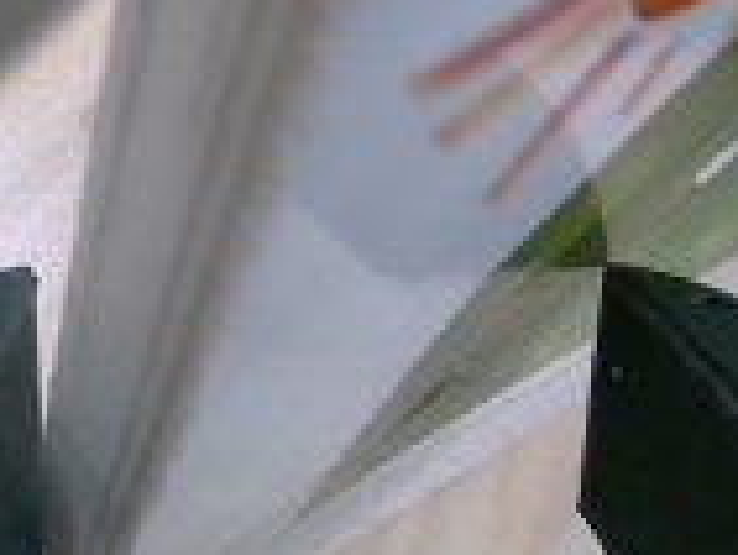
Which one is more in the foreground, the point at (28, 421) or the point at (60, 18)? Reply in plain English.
Pretty sure it's the point at (28, 421).
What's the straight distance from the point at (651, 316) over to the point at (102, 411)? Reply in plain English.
It's about 4.3 centimetres.
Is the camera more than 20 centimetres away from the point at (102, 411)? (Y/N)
N
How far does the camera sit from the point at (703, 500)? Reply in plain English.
Its depth is about 8.3 centimetres.
